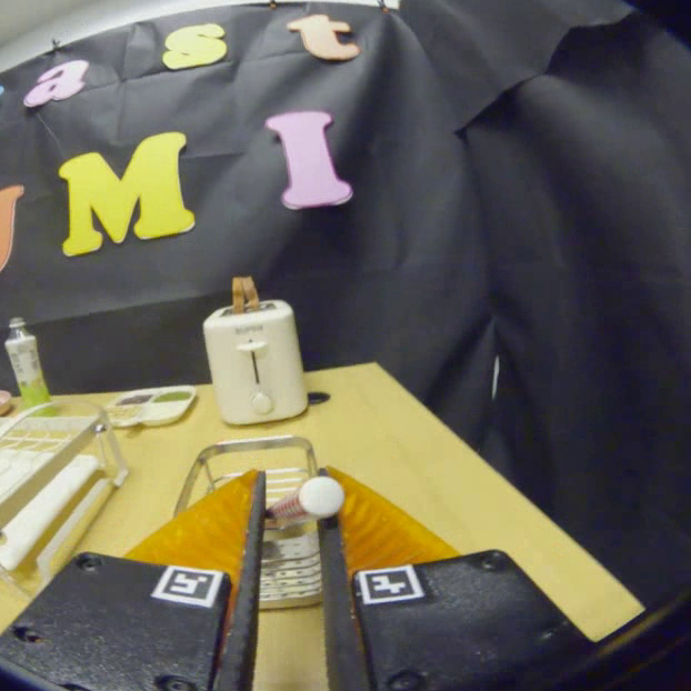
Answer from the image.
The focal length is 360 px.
For a two-finger grasp, how wide is the toaster?
Answer: About 0.121 m.
Along the viewing direction, how far away is the toaster?
Answer: About 0.454 m.
Which one is closer up, the white basket at (10, 473) or the small green bottle?
Answer: The white basket.
